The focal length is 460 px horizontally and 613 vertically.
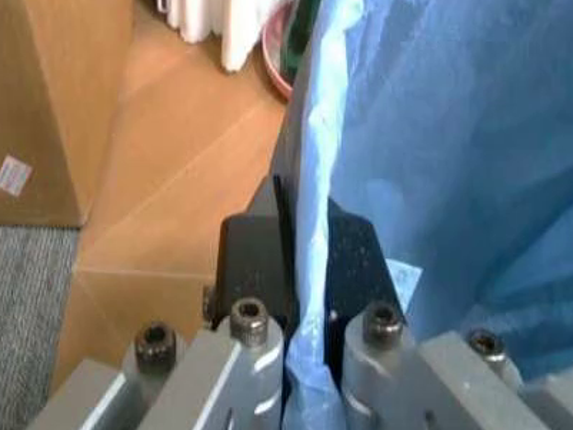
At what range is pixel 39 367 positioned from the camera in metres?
0.482

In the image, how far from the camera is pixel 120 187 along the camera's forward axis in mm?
600

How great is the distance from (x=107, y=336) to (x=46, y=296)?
8.4cm

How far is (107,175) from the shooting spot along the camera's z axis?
604 millimetres

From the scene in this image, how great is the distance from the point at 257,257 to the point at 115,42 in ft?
1.901

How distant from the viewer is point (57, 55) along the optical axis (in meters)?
0.434

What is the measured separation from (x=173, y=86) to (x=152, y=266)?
23.9 cm

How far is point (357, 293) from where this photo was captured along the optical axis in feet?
0.343

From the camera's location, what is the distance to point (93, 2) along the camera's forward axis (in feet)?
1.689

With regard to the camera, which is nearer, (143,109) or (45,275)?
(45,275)

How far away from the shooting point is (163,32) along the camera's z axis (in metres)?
0.745

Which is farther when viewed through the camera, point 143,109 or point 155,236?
point 143,109

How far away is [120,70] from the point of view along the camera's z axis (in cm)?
64.9

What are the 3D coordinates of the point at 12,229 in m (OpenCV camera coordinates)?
(-0.338, 0.013, 0.545)

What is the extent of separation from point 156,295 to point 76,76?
0.206 meters

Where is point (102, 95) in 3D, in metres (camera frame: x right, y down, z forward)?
(-0.236, -0.115, 0.573)

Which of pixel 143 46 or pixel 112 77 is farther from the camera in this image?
pixel 143 46

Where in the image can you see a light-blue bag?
(510,75)
